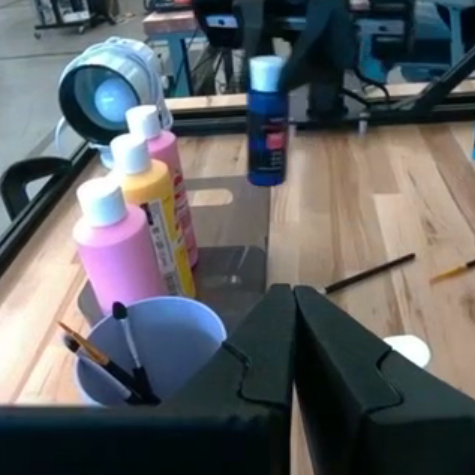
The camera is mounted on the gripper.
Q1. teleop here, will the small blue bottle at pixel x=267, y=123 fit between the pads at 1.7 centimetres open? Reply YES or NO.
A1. NO

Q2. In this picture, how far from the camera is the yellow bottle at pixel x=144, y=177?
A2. 37.6 centimetres

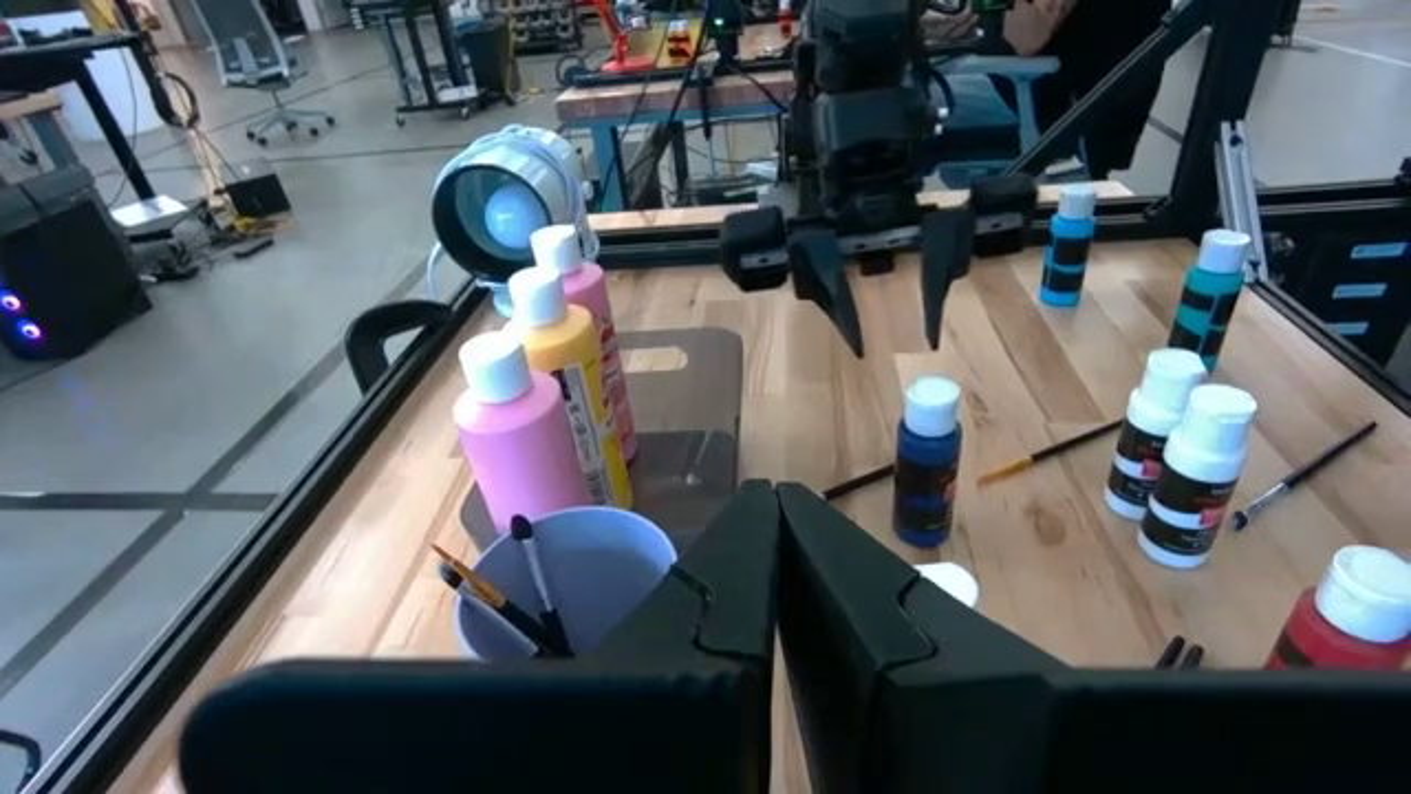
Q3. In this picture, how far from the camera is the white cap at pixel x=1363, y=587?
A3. 24.7 centimetres

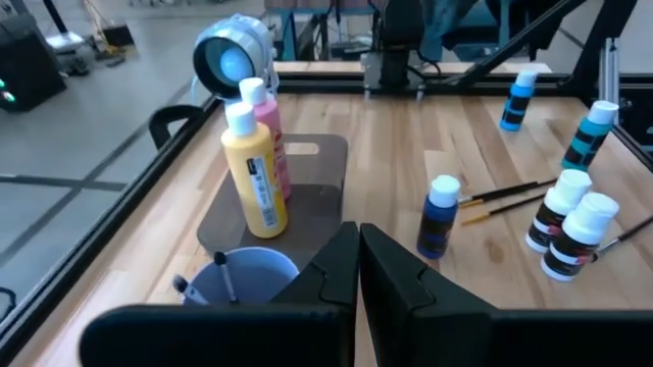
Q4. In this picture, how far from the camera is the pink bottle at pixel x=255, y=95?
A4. 36.6 centimetres

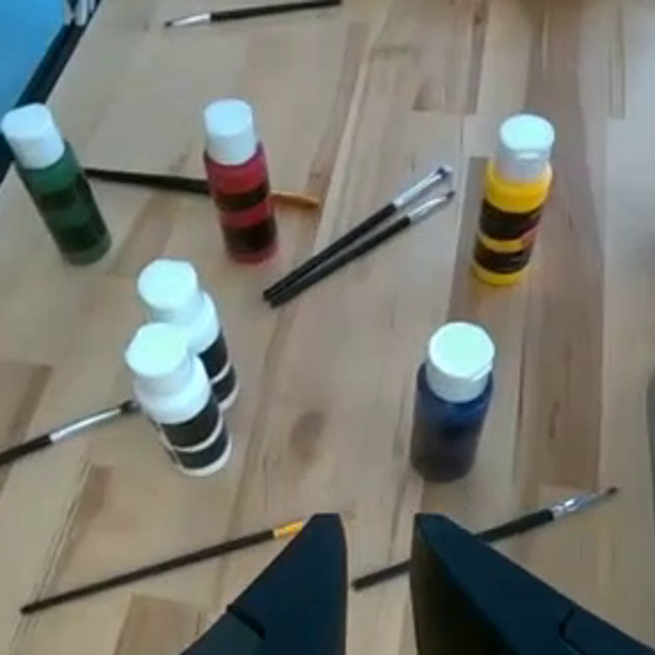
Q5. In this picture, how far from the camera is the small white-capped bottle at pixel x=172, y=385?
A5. 31.7 centimetres

